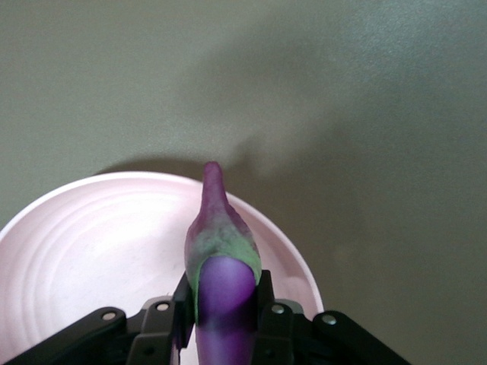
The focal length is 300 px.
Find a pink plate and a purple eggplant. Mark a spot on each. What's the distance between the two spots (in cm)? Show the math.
Pink plate: pixel (97, 243), depth ≈ 17.6 cm
Purple eggplant: pixel (222, 258), depth ≈ 12.7 cm
Difference in the image plane ≈ 7.9 cm
Depth difference = 17.6 − 12.7 = 4.9 cm
Distance = √(difference in the image plane² + depth difference²) = √(7.9² + 4.9²) = 9.3 cm
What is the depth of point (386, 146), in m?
0.170
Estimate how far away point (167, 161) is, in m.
0.173
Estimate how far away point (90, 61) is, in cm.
16.3
